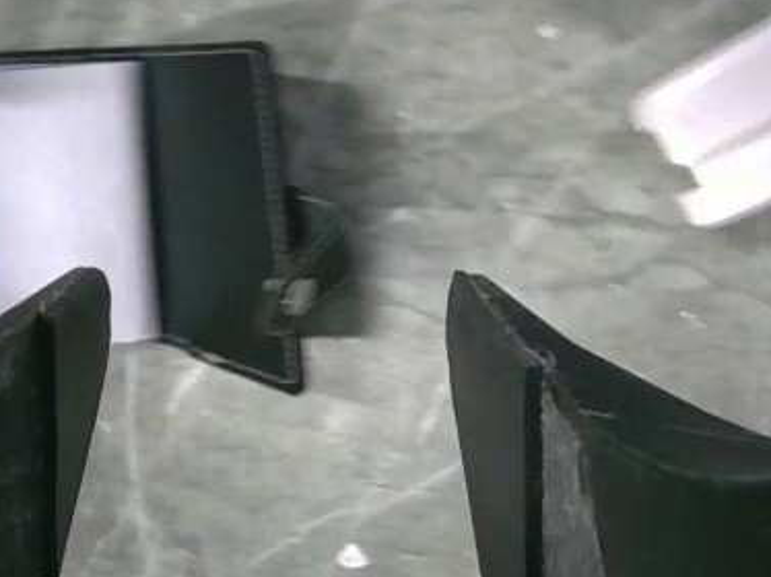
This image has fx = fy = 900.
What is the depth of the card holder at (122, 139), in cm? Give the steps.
True size ≈ 10.0 cm
Edges: (150, 48), (162, 341)
Apparent size = √((162 − 150)² + (341 − 48)²) = 293 px
Distance from the camera = focal length × true size / apparent size = 900 × 10.0 / 293 = 30.7 cm
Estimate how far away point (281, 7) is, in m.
0.280
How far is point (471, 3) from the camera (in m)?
0.255
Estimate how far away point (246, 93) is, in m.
0.249
